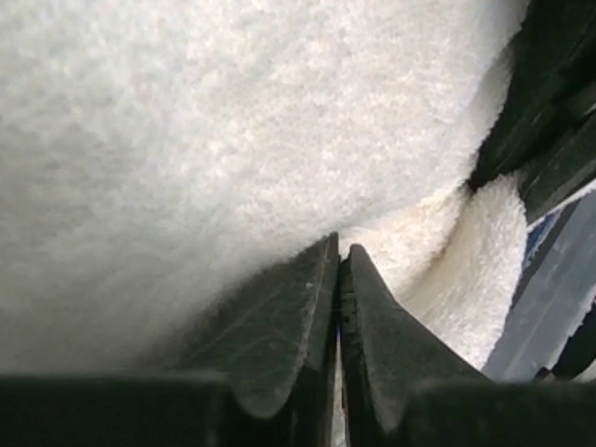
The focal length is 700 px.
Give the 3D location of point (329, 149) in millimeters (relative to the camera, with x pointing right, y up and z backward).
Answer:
(6, 13, -122)

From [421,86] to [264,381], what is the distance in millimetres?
75

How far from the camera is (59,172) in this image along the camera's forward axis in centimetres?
8.1

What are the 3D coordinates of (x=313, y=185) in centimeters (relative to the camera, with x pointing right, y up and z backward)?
(0.3, 0.7, -12.4)

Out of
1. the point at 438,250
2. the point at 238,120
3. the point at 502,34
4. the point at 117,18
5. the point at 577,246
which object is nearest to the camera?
the point at 117,18

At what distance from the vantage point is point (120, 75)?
0.260ft

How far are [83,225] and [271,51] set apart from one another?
0.035 m

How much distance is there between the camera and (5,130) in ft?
0.241

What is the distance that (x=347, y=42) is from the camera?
0.364 ft

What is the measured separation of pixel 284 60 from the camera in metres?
0.102

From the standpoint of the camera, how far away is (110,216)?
0.299 ft

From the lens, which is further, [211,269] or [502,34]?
[502,34]

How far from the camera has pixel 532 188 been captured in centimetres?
17.8

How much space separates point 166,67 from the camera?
0.277ft

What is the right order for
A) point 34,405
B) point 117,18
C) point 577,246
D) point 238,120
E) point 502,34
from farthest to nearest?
point 577,246, point 502,34, point 238,120, point 117,18, point 34,405

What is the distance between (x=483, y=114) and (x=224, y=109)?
86 mm

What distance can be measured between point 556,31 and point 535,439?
0.132 m

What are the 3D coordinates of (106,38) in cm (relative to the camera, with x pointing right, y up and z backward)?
(-2.1, 2.0, -7.5)

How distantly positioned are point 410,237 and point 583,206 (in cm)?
30.5

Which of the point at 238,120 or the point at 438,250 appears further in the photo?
the point at 438,250

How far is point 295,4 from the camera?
3.82 inches

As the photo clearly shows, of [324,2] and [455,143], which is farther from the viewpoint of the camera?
[455,143]

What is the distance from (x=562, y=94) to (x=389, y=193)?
52 mm
